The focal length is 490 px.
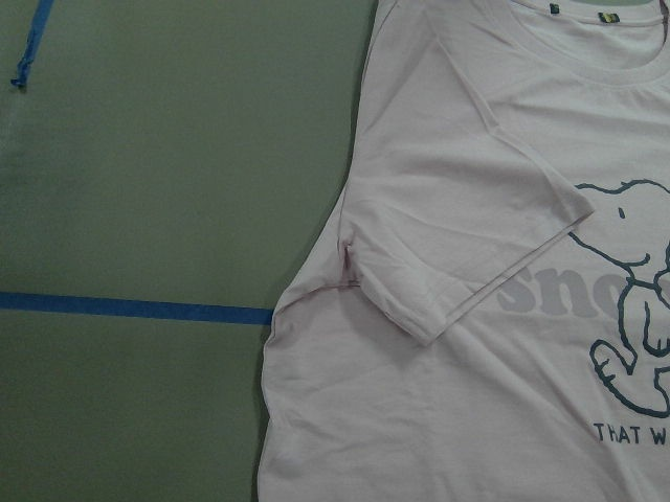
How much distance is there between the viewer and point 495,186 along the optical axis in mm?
347

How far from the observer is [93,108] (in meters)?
0.335

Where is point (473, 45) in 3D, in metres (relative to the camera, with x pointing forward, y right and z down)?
(0.397, 0.113, -0.170)

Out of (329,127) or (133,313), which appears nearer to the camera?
(133,313)

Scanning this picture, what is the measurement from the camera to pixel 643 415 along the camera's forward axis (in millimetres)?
299

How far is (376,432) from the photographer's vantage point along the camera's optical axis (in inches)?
10.91

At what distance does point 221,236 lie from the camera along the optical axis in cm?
31.2

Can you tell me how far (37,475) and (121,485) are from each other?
4.4 centimetres

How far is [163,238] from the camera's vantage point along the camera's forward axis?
307 millimetres

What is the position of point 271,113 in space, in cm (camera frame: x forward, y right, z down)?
(35.1, -4.6, -10.1)

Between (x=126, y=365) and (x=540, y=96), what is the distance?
355mm

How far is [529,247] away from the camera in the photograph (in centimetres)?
33.1

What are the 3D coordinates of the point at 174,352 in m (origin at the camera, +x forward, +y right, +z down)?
(0.282, -0.093, 0.058)

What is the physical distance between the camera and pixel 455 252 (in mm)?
323

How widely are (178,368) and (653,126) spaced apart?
39.9 centimetres

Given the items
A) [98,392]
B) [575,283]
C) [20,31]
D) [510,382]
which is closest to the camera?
[98,392]

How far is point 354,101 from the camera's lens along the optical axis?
0.364 metres

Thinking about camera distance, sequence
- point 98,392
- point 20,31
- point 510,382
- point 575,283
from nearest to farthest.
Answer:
1. point 98,392
2. point 510,382
3. point 575,283
4. point 20,31

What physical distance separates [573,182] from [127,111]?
0.323 metres

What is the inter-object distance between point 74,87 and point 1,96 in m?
0.047

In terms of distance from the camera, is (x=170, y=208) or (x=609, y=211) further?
(x=609, y=211)

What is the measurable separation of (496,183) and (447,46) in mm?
128
